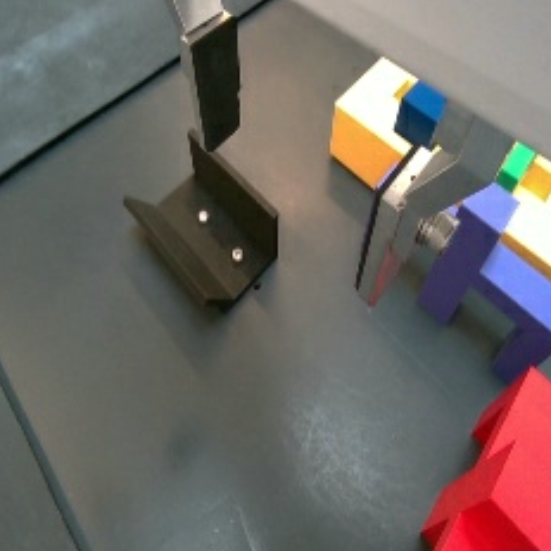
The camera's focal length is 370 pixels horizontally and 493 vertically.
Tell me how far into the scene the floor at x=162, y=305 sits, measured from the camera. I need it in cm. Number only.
33.4
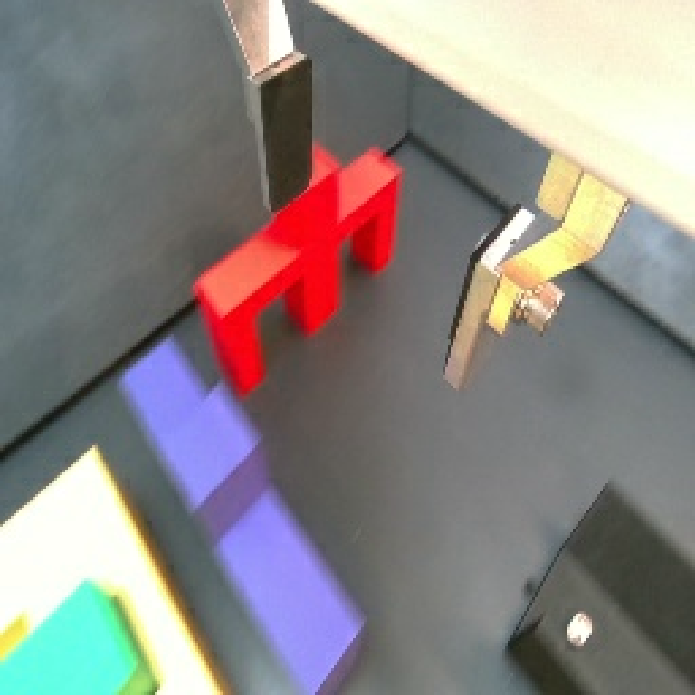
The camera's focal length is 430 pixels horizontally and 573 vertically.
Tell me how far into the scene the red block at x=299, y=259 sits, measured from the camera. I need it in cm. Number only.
27.4
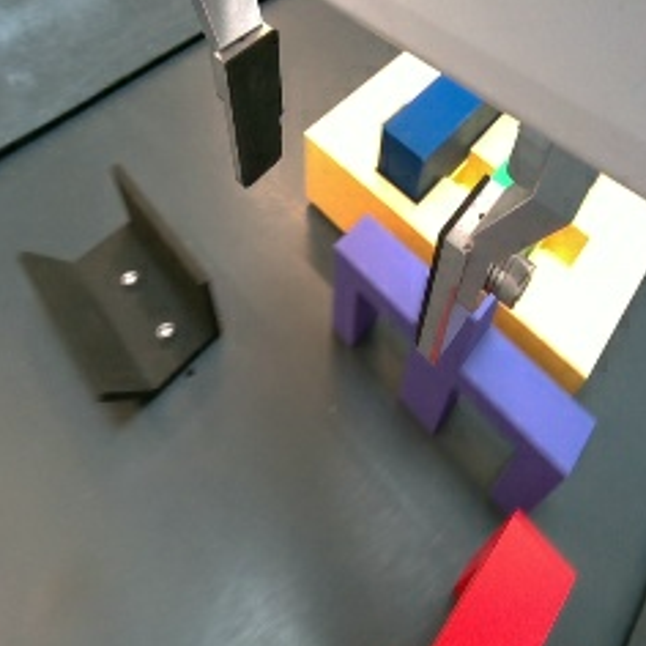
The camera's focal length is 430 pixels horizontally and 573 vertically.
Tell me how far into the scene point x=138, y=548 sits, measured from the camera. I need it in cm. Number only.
24.9
